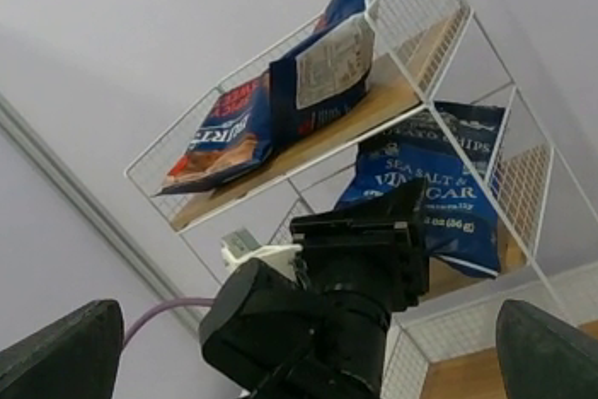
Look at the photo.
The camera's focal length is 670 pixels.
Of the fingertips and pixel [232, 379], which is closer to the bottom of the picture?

Pixel [232, 379].

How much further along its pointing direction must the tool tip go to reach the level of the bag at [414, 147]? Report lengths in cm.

Approx. 33.7 cm.

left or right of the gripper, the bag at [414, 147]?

Right.

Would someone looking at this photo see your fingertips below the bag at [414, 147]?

Yes.

